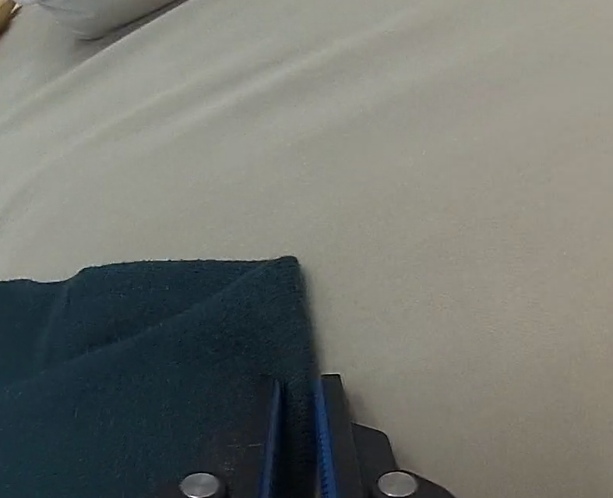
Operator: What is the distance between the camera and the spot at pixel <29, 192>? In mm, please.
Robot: Approximately 231 mm.
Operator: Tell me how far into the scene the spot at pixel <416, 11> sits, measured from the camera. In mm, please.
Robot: I'd say 212 mm.
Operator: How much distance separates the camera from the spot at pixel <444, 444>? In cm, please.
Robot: 11.1 cm, roughly.
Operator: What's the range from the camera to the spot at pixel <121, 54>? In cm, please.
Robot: I'd estimate 28.0 cm.
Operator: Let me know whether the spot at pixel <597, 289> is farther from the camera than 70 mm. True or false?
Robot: true
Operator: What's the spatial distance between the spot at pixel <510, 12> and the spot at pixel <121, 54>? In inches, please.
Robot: Straight line: 9.2 in.
